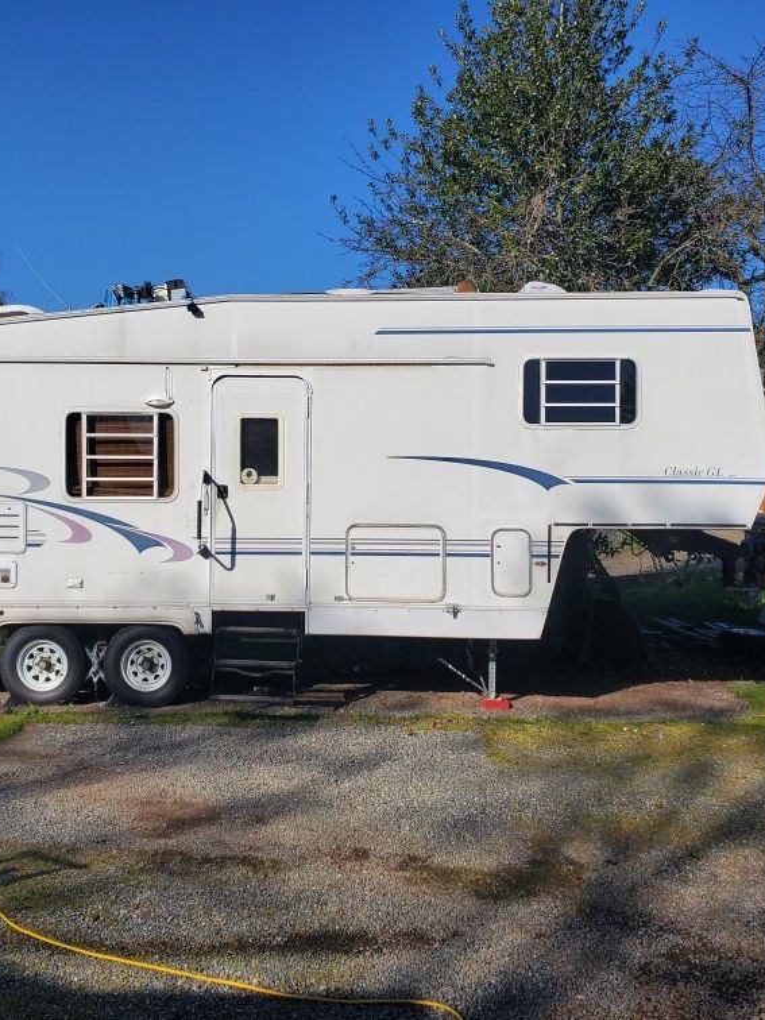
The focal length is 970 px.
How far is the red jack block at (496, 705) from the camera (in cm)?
847.7
